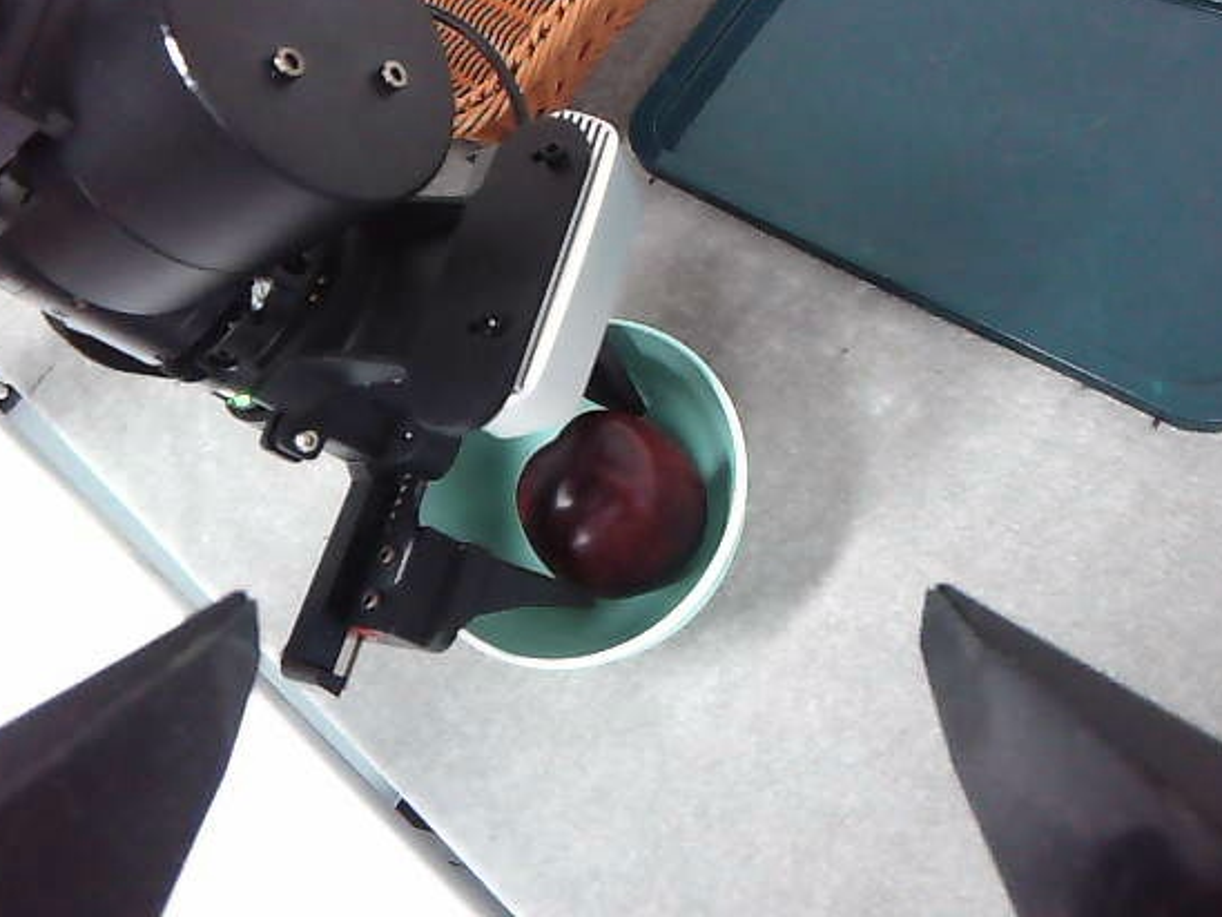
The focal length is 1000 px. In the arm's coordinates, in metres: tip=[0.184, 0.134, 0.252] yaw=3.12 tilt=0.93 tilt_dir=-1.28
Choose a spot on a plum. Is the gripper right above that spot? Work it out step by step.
Plum: at (614, 503)
Where the gripper would land: (865, 809)
Offset right in the image ≈ -0.058 m
Offset up in the image ≈ 0.084 m
Image right, in the arm's axes = (cos(yaw), sin(yaw)) = (cos(3.12), sin(3.12)) = (-1.000, 0.022)
Image up, in the arm's axes = (-sin(yaw), cos(yaw)) = (-0.022, -1.000)
Move = offset right × image right + offset up × image up = -0.058 × (-1.000, 0.022) + 0.084 × (-0.022, -1.000) = (0.056, -0.085) m
Target = tip + move = (0.184, 0.134) + (0.056, -0.085) = (0.240, 0.049) m
Distance to move = √(0.056² + (-0.085)²) = 0.102 m
Lined up (within 0.02 m)? 0.102 ≥ 0.02, so no
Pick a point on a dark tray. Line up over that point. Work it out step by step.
Dark tray: at (975, 137)
Where the gripper would land: (865, 809)
Offset right in the image ≈ 0.072 m
Offset up in the image ≈ 0.234 m
Image right, in the arm's axes = (cos(yaw), sin(yaw)) = (cos(3.12), sin(3.12)) = (-1.000, 0.022)
Image up, in the arm's axes = (-sin(yaw), cos(yaw)) = (-0.022, -1.000)
Move = offset right × image right + offset up × image up = 0.072 × (-1.000, 0.022) + 0.234 × (-0.022, -1.000) = (-0.077, -0.232) m
Target = tip + move = (0.184, 0.134) + (-0.077, -0.232) = (0.107, -0.098) m
Distance to move = √((-0.077)² + (-0.232)²) = 0.244 m
Lined up before the move (within 0.02 m)? 0.244 ≥ 0.02, so no
